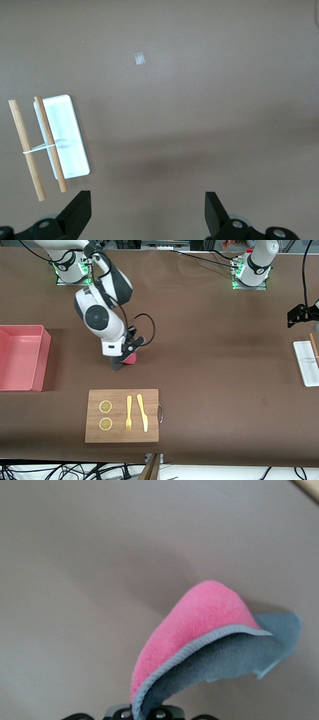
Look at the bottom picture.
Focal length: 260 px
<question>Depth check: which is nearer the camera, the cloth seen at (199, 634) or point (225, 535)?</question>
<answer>the cloth seen at (199, 634)</answer>
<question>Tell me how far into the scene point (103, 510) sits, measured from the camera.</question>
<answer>It's 298 mm away.</answer>
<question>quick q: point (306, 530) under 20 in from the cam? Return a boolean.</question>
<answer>true</answer>
